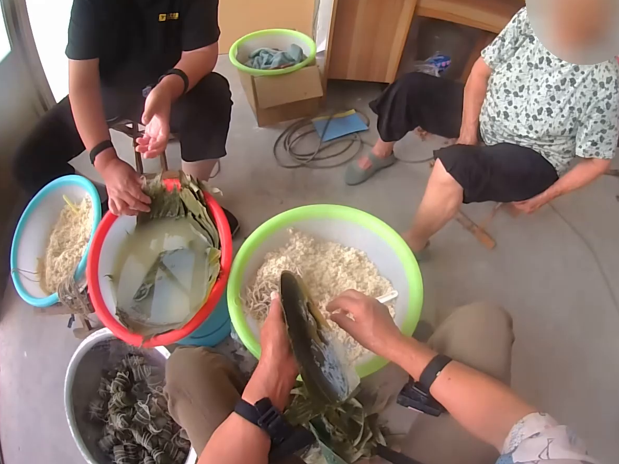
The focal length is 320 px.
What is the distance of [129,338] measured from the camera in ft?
1.86

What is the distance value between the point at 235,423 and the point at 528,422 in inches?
14.26

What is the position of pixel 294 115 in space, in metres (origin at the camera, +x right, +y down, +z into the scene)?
(-0.083, -0.497, 1.332)

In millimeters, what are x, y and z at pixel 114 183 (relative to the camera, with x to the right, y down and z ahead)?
(-492, -109, 681)

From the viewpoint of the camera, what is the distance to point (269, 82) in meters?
1.18

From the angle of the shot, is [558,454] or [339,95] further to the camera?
[339,95]

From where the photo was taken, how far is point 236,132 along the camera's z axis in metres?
1.42

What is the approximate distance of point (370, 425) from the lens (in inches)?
30.35

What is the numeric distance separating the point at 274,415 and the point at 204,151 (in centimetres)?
73.7

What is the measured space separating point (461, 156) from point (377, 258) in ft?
1.00

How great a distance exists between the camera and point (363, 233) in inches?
28.12

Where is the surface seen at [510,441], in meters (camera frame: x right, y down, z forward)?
(0.224, 0.266, 0.275)

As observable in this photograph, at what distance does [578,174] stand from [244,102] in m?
1.44

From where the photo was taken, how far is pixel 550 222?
114.5 centimetres

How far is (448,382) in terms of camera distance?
365 mm

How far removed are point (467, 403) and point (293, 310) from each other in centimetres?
27.9

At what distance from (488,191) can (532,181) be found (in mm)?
164

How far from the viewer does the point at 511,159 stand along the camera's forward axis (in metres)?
0.68

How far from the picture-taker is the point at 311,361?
425mm
